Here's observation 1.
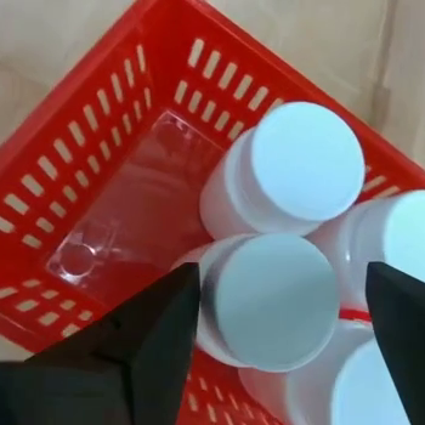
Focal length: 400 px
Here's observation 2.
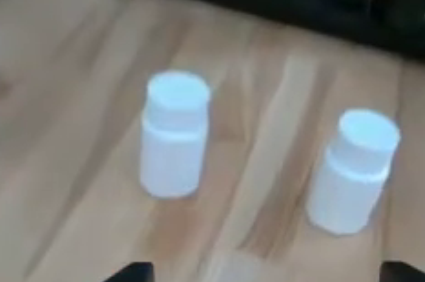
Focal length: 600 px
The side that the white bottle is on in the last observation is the right.
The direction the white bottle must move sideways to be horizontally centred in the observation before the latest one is left.
